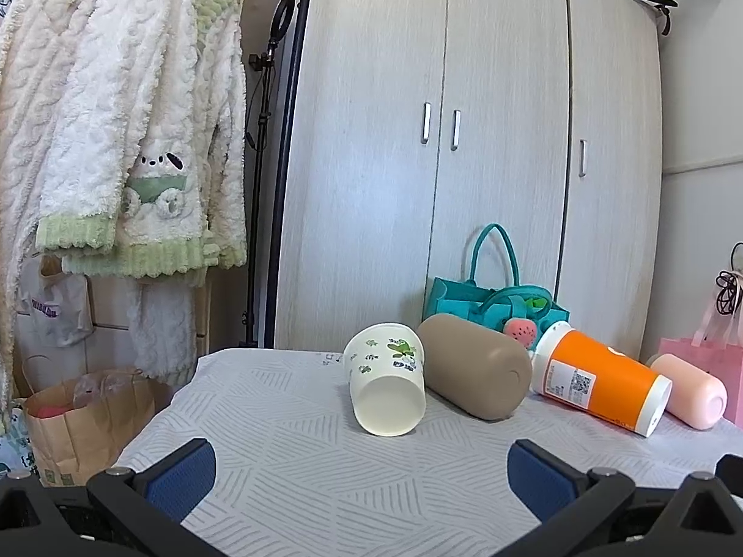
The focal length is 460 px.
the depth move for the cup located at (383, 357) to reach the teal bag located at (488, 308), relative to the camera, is farther
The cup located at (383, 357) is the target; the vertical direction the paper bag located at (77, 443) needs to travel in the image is up.
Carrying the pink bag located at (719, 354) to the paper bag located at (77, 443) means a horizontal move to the left in the frame.
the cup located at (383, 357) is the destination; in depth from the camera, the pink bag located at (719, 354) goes closer
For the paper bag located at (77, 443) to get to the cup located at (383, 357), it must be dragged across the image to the right.
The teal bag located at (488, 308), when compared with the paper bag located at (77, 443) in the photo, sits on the right.
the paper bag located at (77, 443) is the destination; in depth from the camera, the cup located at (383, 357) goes farther
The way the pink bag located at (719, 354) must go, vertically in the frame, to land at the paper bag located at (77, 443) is down.
